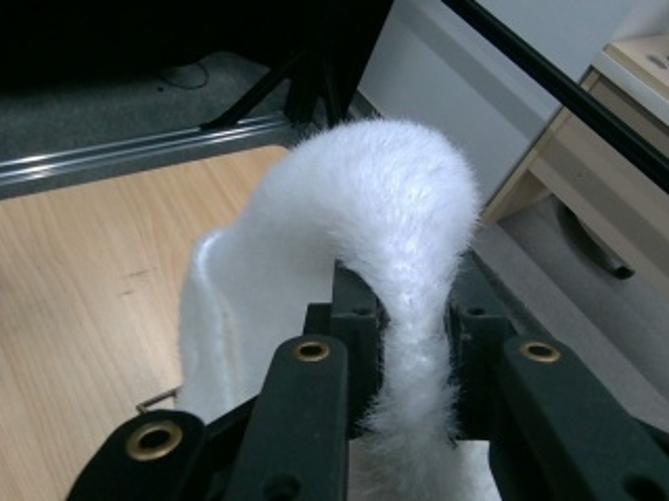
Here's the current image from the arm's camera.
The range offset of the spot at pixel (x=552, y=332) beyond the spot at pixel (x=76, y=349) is 1.0 m.
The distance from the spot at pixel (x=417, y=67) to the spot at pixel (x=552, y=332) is 1.0 m.
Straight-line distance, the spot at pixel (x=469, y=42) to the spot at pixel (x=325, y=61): 0.4 m.
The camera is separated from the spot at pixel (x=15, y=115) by 1.3 m.
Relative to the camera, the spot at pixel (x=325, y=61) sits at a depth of 1.4 m.
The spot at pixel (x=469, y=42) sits 1.3 m from the camera.
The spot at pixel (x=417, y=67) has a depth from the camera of 1.5 m.
